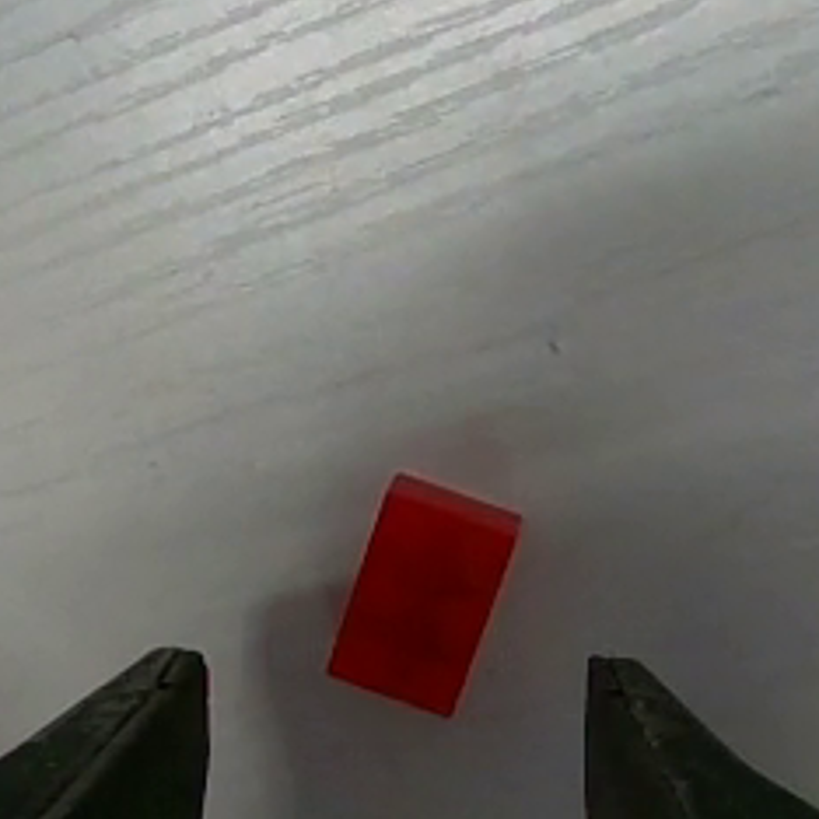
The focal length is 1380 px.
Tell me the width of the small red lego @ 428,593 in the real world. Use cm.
1.6 cm
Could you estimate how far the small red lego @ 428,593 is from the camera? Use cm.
15.9 cm
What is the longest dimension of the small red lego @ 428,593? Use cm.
2.6 cm
